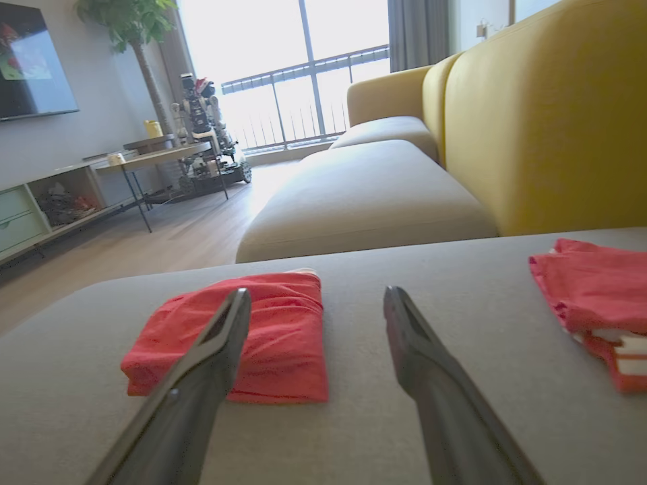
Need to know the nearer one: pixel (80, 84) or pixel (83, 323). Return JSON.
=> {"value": "pixel (83, 323)"}
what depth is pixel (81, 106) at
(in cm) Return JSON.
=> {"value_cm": 271}
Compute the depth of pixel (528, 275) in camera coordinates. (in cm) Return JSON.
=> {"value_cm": 36}
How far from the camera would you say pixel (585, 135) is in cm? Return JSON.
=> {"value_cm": 53}
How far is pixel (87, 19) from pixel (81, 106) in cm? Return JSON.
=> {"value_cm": 86}
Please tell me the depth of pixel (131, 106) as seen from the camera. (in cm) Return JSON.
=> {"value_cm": 322}
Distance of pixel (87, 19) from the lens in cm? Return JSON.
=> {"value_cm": 283}
